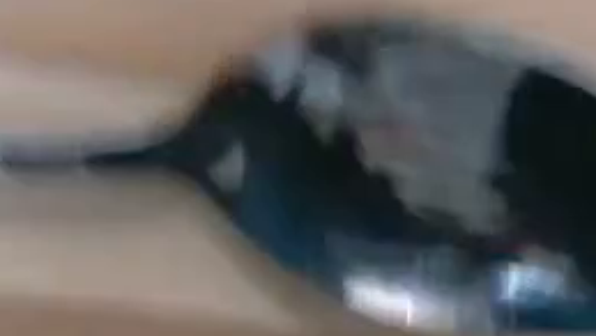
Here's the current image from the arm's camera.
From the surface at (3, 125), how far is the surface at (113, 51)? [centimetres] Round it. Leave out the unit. 2
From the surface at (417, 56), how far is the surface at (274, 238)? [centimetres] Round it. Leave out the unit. 3
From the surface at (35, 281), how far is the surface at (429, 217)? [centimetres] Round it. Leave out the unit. 6
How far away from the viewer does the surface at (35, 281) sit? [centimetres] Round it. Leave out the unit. 11
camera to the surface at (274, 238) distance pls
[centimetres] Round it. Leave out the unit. 10
